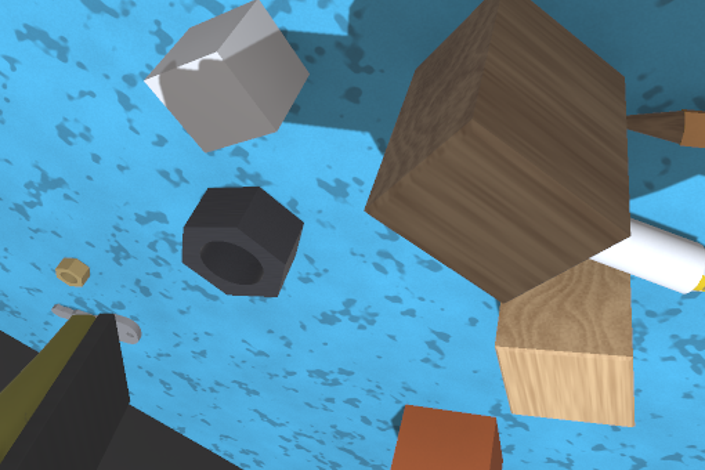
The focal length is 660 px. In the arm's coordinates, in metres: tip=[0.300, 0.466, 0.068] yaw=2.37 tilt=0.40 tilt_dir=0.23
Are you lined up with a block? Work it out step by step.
Block: pixel (509, 151)
Where the gripper would land: (483, 195)
Offset right in the image: about 0.004 m
Offset up in the image: about 0.012 m
Image right, in the arm's axes = (cos(yaw), sin(yaw)) = (cos(2.37), sin(2.37)) = (-0.717, 0.697)
Image up, in the arm's axes = (-sin(yaw), cos(yaw)) = (-0.697, -0.717)
Move = offset right * image right + offset up * image up = 0.004 * (-0.717, 0.697) + 0.012 * (-0.697, -0.717) = (-0.011, -0.006) m
Goal = tip + move = (0.300, 0.466) + (-0.011, -0.006) = (0.289, 0.460) m
Distance to move = sqrt((-0.011)^2 + (-0.006)^2) = 0.013 m
Lined up (within 0.02 m)? 0.013 < 0.02, so yes
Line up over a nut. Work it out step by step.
Nut: pixel (246, 228)
Where the gripper would land: (483, 195)
Offset right in the image: about -0.079 m
Offset up in the image: about -0.078 m
Image right, in the arm's axes = (cos(yaw), sin(yaw)) = (cos(2.37), sin(2.37)) = (-0.717, 0.697)
Image up, in the arm's axes = (-sin(yaw), cos(yaw)) = (-0.697, -0.717)
Move = offset right * image right + offset up * image up = -0.079 * (-0.717, 0.697) + (-0.078) * (-0.697, -0.717) = (0.111, 0.001) m
Goal = tip + move = (0.300, 0.466) + (0.111, 0.001) = (0.411, 0.467) m
Distance to move = sqrt(0.111^2 + 0.001^2) = 0.111 m
Lined up to begin with (within 0.02 m)? 0.111 >= 0.02, so no
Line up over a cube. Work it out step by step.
Cube: pixel (230, 78)
Where the gripper would land: (483, 195)
Offset right in the image: about -0.069 m
Offset up in the image: about -0.006 m (measured in the arm's xy plane; from this camera angle, the point appears above the landing spot)
Image right, in the arm's axes = (cos(yaw), sin(yaw)) = (cos(2.37), sin(2.37)) = (-0.717, 0.697)
Image up, in the arm's axes = (-sin(yaw), cos(yaw)) = (-0.697, -0.717)
Move = offset right * image right + offset up * image up = -0.069 * (-0.717, 0.697) + (-0.006) * (-0.697, -0.717) = (0.054, -0.044) m
Goal = tip + move = (0.300, 0.466) + (0.054, -0.044) = (0.354, 0.422) m
Distance to move = sqrt(0.054^2 + (-0.044)^2) = 0.070 m
Lined up to begin with (within 0.02 m)? 0.070 >= 0.02, so no
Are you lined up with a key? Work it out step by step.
Key: pixel (123, 322)
Where the gripper would land: (483, 195)
Offset right in the image: about -0.168 m
Offset up in the image: about -0.194 m
Image right, in the arm's axes = (cos(yaw), sin(yaw)) = (cos(2.37), sin(2.37)) = (-0.717, 0.697)
Image up, in the arm's axes = (-sin(yaw), cos(yaw)) = (-0.697, -0.717)
Move = offset right * image right + offset up * image up = -0.168 * (-0.717, 0.697) + (-0.194) * (-0.697, -0.717) = (0.256, 0.022) m
Goal = tip + move = (0.300, 0.466) + (0.256, 0.022) = (0.556, 0.488) m
Distance to move = sqrt(0.256^2 + 0.022^2) = 0.257 m
Lined up (within 0.02 m)? 0.257 >= 0.02, so no
